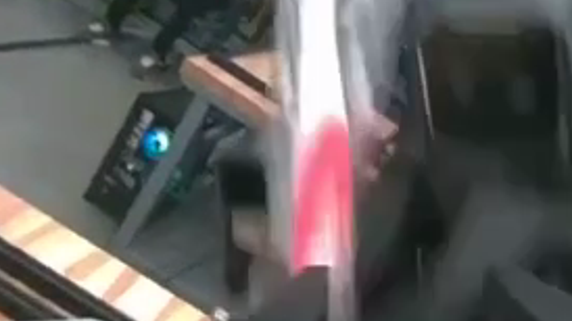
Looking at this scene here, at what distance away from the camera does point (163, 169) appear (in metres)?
2.213

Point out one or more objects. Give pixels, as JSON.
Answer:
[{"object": "toothbrush", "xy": [332, 30]}]

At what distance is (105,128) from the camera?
3.471 metres

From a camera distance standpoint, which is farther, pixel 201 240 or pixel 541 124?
pixel 201 240

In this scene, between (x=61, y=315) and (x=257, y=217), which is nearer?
(x=257, y=217)

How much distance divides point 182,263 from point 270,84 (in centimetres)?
76.2

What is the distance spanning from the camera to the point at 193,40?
4549mm

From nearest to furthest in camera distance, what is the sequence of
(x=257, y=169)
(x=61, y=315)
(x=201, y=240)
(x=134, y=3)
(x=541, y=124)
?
(x=541, y=124)
(x=257, y=169)
(x=61, y=315)
(x=201, y=240)
(x=134, y=3)

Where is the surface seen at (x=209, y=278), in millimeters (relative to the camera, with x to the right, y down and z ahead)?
(-275, 435, 2534)

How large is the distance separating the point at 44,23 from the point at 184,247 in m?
2.354

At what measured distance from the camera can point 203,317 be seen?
83.2 cm

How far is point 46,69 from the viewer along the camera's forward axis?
374.6 cm

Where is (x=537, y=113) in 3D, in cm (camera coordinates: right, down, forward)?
(7.1, -1.3, 18.5)

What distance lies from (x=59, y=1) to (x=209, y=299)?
10.891 ft

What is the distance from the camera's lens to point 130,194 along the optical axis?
2.660 metres

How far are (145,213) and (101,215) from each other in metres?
0.472

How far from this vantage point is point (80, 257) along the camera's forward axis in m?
0.813

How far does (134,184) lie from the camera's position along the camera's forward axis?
2.648m
